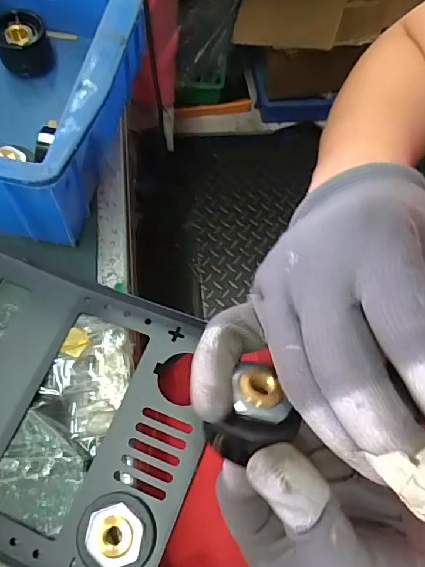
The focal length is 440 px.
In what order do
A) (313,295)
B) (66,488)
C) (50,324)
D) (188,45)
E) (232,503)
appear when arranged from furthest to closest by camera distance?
(188,45)
(50,324)
(66,488)
(232,503)
(313,295)

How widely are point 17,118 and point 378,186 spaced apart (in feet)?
0.857

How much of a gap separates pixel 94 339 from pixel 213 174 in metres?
1.080

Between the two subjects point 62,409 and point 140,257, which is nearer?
point 62,409

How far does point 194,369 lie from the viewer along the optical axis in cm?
16.6

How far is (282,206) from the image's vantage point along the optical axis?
1.234 metres

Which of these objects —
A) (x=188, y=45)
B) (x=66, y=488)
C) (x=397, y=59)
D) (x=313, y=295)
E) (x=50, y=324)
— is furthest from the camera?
(x=188, y=45)

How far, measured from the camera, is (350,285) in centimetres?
14.7

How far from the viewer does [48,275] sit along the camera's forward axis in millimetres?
279

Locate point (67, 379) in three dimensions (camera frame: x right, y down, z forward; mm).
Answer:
(-88, 59, 260)

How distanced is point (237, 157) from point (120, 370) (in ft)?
3.625

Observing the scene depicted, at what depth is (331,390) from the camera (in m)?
0.142

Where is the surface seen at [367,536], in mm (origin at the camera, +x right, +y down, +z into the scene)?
(61, 99, 171)

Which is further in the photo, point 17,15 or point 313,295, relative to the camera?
point 17,15

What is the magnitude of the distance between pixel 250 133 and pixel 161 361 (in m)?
1.089

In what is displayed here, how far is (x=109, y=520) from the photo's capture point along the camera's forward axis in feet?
0.663

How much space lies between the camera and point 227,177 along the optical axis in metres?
1.306

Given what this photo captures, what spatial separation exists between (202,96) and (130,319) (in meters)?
1.078

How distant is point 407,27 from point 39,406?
0.358 m

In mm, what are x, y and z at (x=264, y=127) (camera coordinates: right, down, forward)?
(135, -413, 1237)

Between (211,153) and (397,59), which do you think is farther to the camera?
(211,153)

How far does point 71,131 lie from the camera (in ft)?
0.740

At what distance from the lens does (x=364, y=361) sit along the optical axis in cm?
14.1
